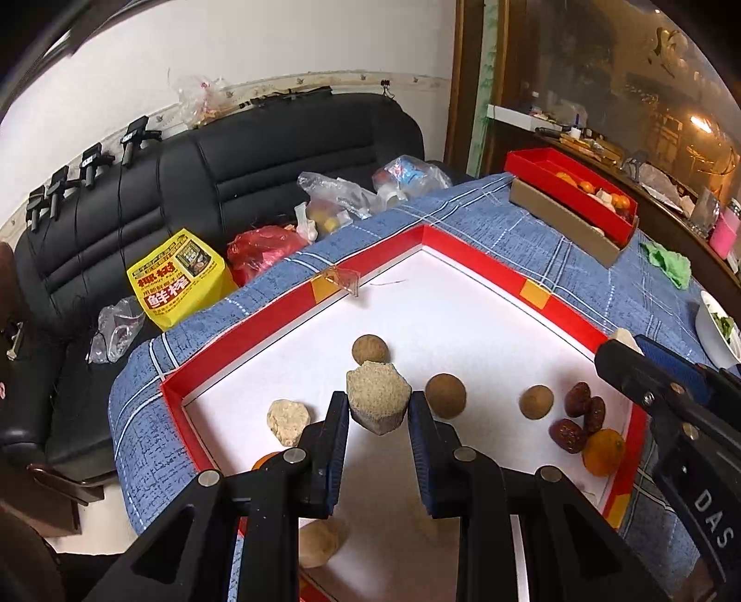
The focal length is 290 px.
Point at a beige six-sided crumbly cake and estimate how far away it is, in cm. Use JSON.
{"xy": [378, 394], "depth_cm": 11.0}
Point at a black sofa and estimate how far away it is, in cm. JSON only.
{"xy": [278, 153], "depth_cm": 82.6}
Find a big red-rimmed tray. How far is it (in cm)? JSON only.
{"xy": [297, 320], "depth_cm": 20.2}
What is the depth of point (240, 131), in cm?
72.8
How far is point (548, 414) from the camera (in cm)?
16.4
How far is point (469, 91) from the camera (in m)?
0.923
